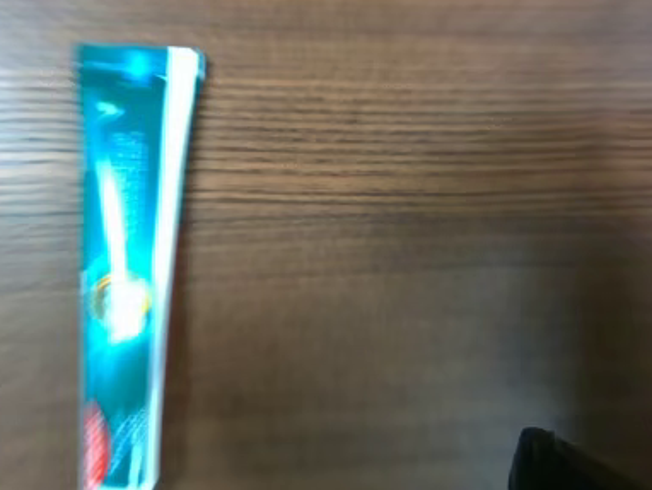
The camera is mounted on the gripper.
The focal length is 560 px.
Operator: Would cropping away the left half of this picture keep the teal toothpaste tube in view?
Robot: No.
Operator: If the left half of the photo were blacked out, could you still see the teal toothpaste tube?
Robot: No.
